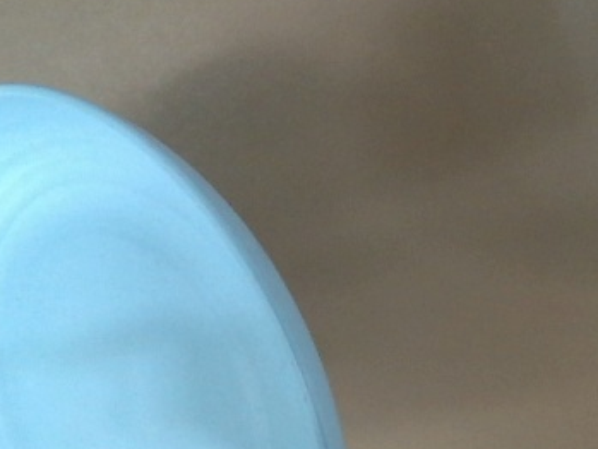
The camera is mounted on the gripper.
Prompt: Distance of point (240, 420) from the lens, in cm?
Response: Looks like 19.5 centimetres.

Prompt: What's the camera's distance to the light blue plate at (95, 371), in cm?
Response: It's 21.8 centimetres away.

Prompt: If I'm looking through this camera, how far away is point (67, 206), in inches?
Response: Somewhere near 7.8 inches.

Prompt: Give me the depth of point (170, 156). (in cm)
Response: Roughly 15.4 centimetres.

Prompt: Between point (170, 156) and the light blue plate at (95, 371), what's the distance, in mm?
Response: About 96 millimetres apart.

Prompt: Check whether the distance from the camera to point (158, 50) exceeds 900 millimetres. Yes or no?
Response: no

